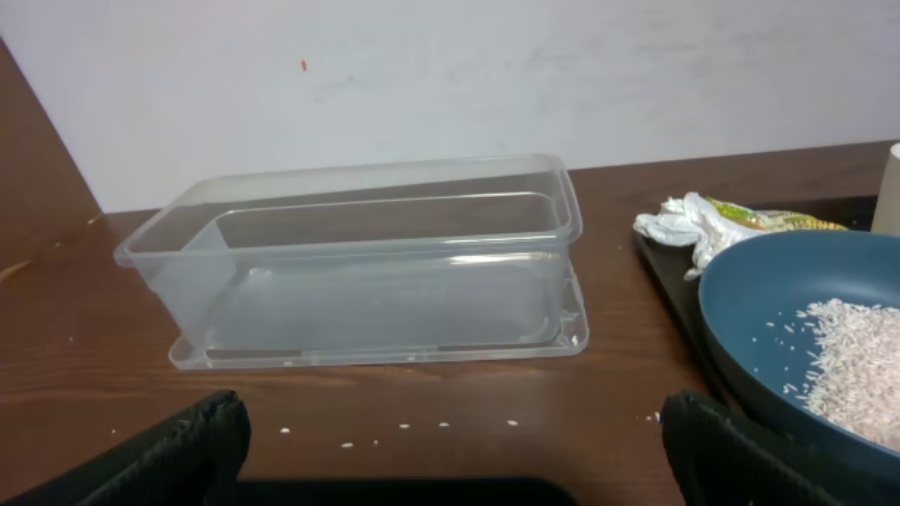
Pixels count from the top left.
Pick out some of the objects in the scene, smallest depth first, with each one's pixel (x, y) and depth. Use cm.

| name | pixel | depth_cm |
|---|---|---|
| white rice grain | [857, 390] | 26.5 |
| clear plastic container | [440, 260] | 29.2 |
| blue bowl | [751, 294] | 33.0 |
| clear plastic lid | [516, 198] | 35.7 |
| crumpled plastic bag | [693, 219] | 38.5 |
| black tray | [667, 266] | 39.4 |

